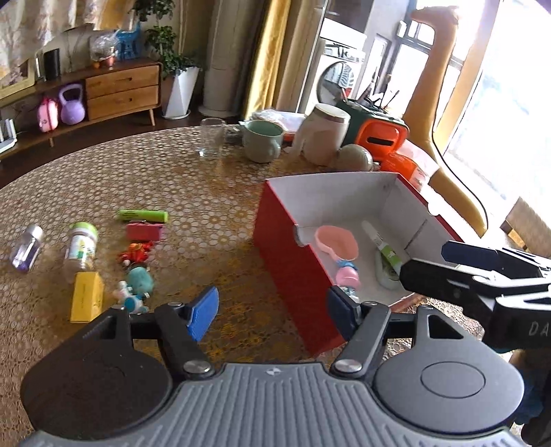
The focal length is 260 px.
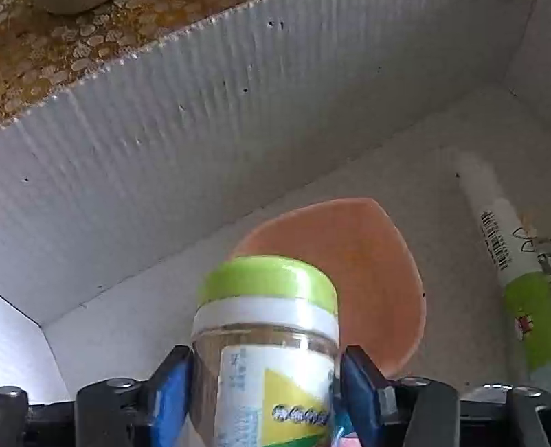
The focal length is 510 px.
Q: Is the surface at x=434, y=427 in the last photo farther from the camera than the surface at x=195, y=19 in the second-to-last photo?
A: no
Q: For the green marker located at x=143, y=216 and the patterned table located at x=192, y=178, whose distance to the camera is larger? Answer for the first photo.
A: patterned table
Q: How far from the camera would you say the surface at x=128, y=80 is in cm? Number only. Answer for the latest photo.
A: 14.0
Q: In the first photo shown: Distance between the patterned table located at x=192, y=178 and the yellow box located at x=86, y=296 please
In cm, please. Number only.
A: 30.3
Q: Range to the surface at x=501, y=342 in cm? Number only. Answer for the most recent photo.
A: 19.3
